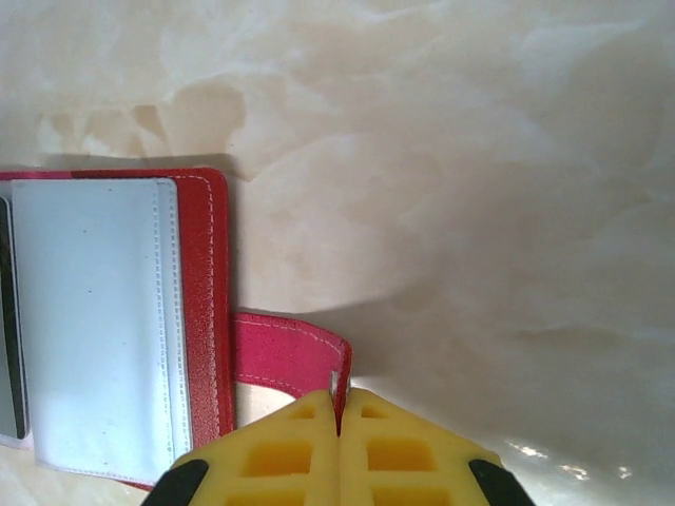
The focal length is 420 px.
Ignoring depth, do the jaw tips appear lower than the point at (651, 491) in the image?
No
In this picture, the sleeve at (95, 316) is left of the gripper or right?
Left!
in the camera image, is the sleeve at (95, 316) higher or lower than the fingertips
Higher
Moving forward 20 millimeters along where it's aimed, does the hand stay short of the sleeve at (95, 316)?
yes
